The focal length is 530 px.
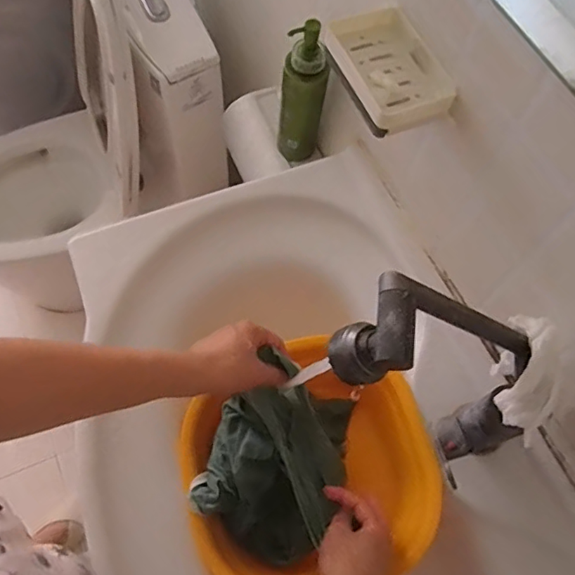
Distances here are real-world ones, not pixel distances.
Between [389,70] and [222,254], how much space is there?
307 millimetres

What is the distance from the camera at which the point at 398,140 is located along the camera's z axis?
0.672 metres

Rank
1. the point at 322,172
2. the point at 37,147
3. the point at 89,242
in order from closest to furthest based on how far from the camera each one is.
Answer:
1. the point at 89,242
2. the point at 322,172
3. the point at 37,147

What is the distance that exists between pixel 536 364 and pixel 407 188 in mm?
307

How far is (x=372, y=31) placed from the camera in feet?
1.909

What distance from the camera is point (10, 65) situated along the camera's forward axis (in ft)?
4.487

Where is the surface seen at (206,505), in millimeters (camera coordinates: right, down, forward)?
(-87, 234, 570)

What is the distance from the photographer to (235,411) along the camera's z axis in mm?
602

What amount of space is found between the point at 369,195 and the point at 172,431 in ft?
1.378

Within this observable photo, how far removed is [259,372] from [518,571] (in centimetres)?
37.3

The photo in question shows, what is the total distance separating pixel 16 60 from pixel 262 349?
1.239 metres

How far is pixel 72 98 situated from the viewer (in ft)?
4.918

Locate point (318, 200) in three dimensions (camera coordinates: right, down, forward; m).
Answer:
(0.045, -0.124, 0.763)

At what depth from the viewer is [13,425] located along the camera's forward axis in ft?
1.223

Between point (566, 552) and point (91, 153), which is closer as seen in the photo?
point (566, 552)

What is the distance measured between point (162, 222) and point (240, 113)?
351 mm

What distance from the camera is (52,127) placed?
135.5 centimetres

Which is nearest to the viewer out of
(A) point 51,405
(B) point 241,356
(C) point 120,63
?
(A) point 51,405

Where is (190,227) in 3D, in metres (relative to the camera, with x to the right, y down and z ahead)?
(-0.129, -0.080, 0.711)

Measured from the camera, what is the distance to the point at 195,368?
45.5cm

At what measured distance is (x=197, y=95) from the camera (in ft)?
3.272

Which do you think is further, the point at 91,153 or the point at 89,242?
the point at 91,153

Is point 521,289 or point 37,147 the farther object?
point 37,147
